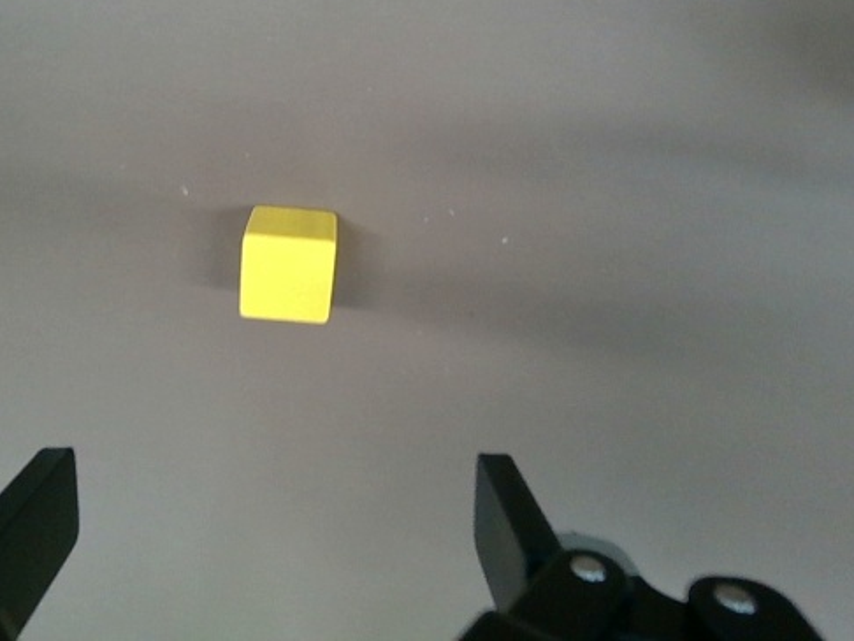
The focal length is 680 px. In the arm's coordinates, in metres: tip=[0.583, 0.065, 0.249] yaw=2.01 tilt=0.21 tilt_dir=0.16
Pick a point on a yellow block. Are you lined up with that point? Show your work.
Yellow block: at (290, 244)
Going straight down, the gripper lands at: (329, 189)
Error right in the picture ≈ -0.019 m
Error up in the picture ≈ -0.017 m
Picture right, in the arm's axes = (cos(yaw), sin(yaw)) = (cos(2.01), sin(2.01)) = (-0.425, 0.905)
Picture up, in the arm's axes = (-sin(yaw), cos(yaw)) = (-0.905, -0.425)
Move = error right × picture right + error up × picture up = -0.019 × (-0.425, 0.905) + (-0.017) × (-0.905, -0.425) = (0.023, -0.010) m
New position = tip + move = (0.583, 0.065) + (0.023, -0.010) = (0.606, 0.055) m
Distance to move = √(0.023² + (-0.010)²) = 0.025 m
Lined up (within 0.02 m)? 0.025 ≥ 0.02, so no
